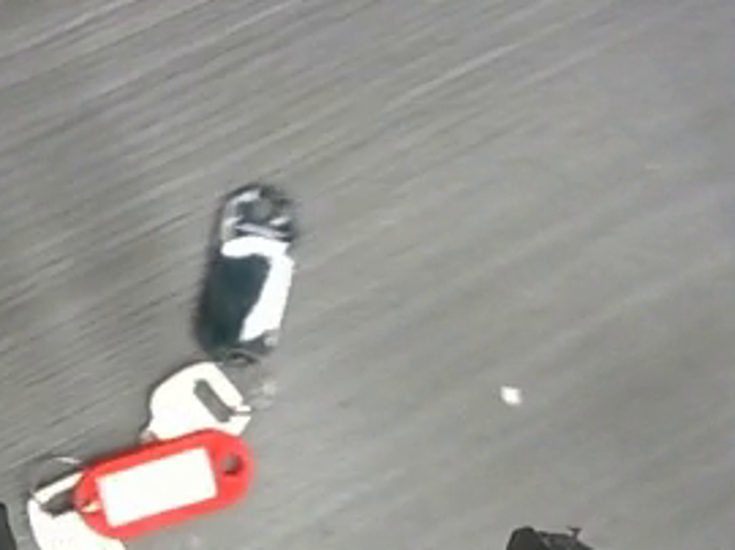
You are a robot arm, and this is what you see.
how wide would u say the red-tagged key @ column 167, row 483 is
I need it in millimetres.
21 mm

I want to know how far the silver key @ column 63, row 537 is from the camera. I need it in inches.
11.1 in

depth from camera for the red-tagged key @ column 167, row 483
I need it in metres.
0.284 m

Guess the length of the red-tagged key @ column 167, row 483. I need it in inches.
1.9 in

